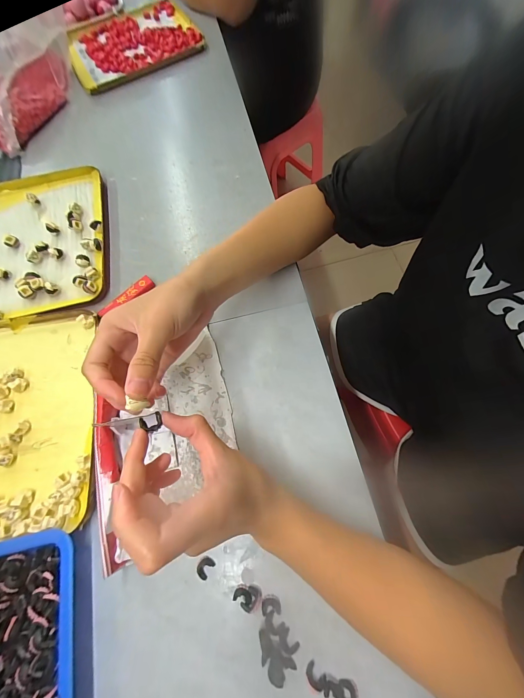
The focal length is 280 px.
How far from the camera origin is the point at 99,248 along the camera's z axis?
36.7 cm

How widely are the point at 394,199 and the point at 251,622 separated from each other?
0.409 m

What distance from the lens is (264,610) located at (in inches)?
9.51

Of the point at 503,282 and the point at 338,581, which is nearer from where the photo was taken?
the point at 338,581

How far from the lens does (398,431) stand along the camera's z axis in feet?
1.644

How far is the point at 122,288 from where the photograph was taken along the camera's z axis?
35.5cm

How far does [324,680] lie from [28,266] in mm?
546

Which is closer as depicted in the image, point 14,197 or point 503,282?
point 503,282

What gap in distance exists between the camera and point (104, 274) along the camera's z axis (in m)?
0.358

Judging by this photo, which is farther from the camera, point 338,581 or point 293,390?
point 293,390

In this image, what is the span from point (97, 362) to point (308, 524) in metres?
0.208

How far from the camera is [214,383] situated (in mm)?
308

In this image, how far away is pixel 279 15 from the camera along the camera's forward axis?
58.3 cm

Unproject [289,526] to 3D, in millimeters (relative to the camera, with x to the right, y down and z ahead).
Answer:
(21, 137, 217)

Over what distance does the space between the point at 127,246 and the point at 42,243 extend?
0.372 feet

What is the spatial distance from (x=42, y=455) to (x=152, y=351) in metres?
0.213

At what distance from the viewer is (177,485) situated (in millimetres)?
275

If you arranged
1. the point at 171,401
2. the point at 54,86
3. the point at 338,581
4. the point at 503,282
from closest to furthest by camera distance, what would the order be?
1. the point at 338,581
2. the point at 503,282
3. the point at 171,401
4. the point at 54,86

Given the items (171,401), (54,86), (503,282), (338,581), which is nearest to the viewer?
(338,581)

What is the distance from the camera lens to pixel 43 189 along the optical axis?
1.342ft

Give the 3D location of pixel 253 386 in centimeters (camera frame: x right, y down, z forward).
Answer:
(-1.0, 4.1, 30.6)

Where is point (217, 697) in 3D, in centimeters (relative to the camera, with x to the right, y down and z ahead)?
(-3.6, 28.0, 22.7)

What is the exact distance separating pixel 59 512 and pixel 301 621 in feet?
0.789
